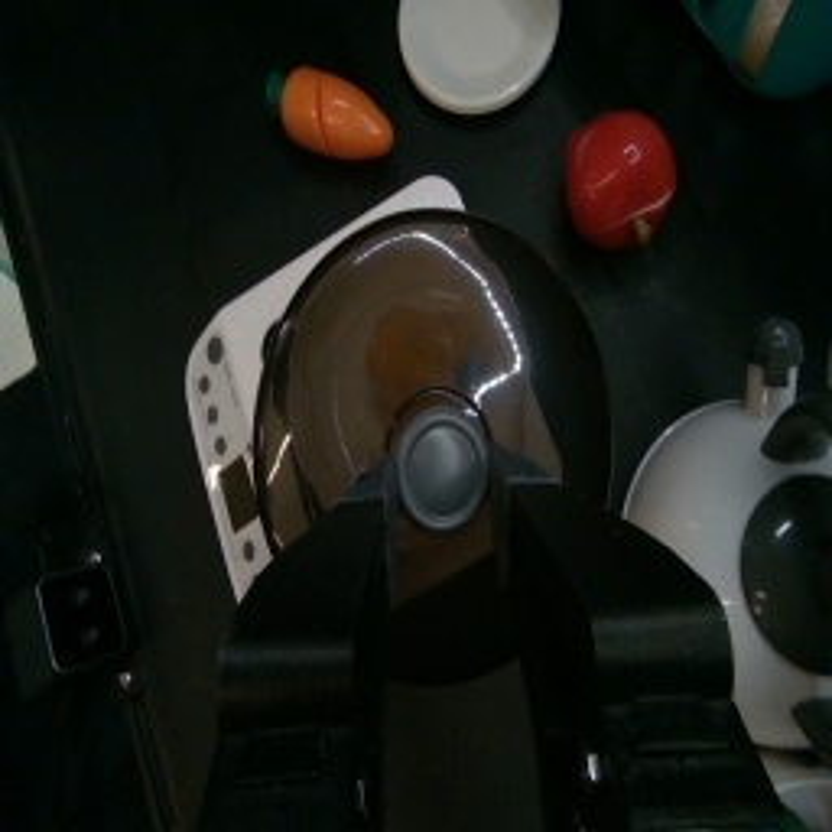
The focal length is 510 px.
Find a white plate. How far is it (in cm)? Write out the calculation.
Location: (492, 40)
Endpoints: (404, 58), (547, 58)
Apparent size = 547 - 404 = 143 px
Physical size ~ 9.0 cm
Distance from the camera = focal length * physical size / apparent size = 510 * 9.0 / 143 = 32.1 cm
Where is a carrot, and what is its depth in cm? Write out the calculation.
Location: (333, 118)
Endpoints: (268, 86), (393, 148)
Apparent size = sqrt((393 - 268)**2 + (148 - 86)**2) = 140 px
Physical size ~ 9.0 cm
Distance from the camera = focal length * physical size / apparent size = 510 * 9.0 / 140 = 32.8 cm
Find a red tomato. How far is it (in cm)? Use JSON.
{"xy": [619, 173], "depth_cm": 26.1}
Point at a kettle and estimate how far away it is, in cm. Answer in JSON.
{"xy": [765, 489], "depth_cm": 20.6}
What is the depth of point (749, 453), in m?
0.22
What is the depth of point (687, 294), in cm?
28.8
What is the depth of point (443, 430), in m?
0.13
